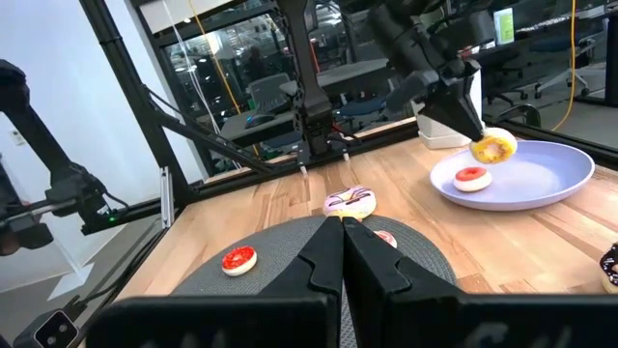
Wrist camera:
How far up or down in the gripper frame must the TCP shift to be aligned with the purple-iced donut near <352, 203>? Down 14.9 cm
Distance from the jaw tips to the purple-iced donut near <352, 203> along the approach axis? ~33.0 cm
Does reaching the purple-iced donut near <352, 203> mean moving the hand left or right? Right
